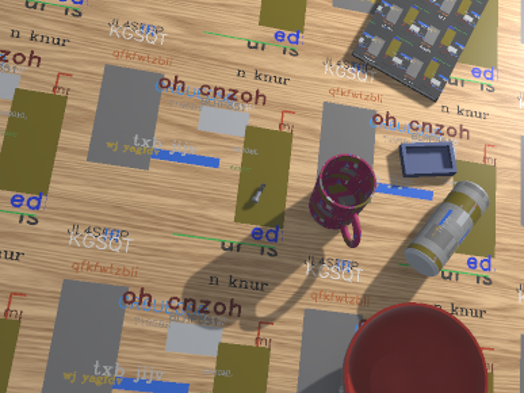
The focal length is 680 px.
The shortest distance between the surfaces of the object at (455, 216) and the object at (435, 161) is 2.2 cm.
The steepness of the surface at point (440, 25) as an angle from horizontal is 0 deg.
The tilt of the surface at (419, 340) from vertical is 46 deg.
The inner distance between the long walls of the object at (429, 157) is 3.5 cm.
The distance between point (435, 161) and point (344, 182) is 14.2 cm.
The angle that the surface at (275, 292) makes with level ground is 0 deg.
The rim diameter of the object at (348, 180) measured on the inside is 6.6 cm.
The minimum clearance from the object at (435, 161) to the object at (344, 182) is 7.7 cm.
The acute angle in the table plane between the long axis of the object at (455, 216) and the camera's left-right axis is 50 deg.
